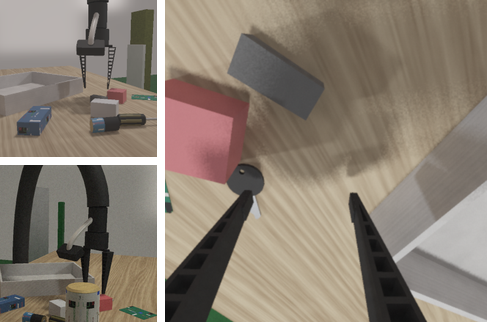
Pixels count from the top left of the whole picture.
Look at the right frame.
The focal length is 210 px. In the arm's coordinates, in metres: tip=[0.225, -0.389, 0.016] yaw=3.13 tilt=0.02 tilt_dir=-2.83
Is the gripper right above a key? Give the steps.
Key: at (247, 182)
Spot straight below the gripper: (303, 176)
Error right in the image ≈ -0.042 m
Error up in the image ≈ -0.004 m
Image right, in the arm's axes = (cos(yaw), sin(yaw)) = (cos(3.13), sin(3.13)) = (-1.000, 0.012)
Image up, in the arm's axes = (-sin(yaw), cos(yaw)) = (-0.012, -1.000)
Move = error right × image right + error up × image up = -0.042 × (-1.000, 0.012) + (-0.004) × (-0.012, -1.000) = (0.042, 0.003) m
Target = tip + move = (0.225, -0.389) + (0.042, 0.003) = (0.267, -0.386) m
Length of the move = √(0.042² + 0.003²) = 0.042 m
Lined up (within 0.02 m)? 0.042 ≥ 0.02, so no
